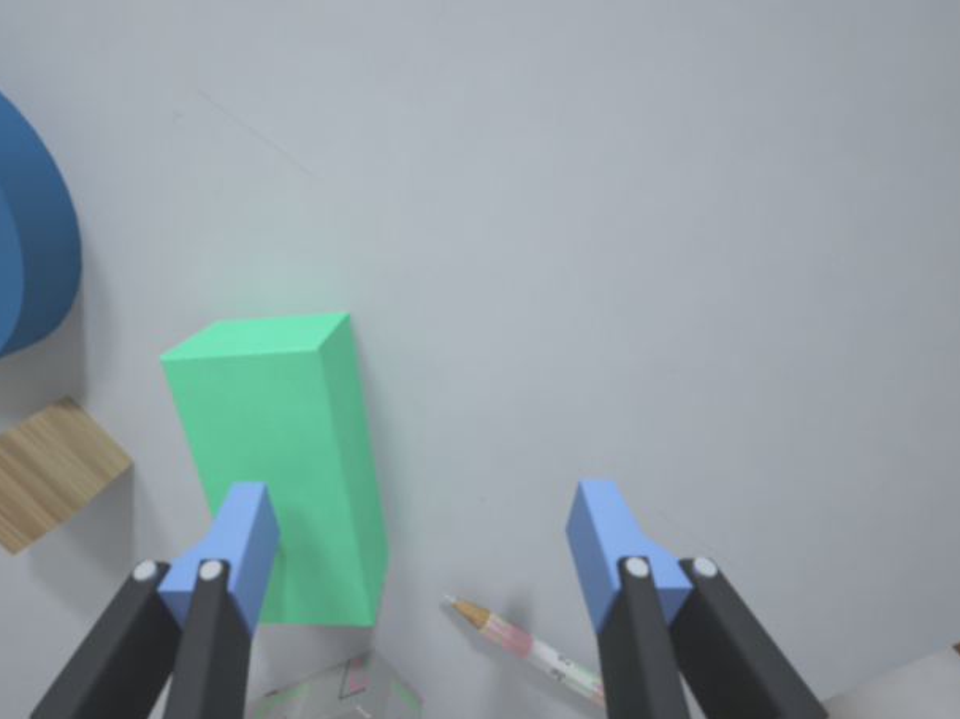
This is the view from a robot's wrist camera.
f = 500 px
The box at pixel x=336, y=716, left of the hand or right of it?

left

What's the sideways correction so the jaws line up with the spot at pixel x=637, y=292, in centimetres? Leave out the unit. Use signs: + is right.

+6.6

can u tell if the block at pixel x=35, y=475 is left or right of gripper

left

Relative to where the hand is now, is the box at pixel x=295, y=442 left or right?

left

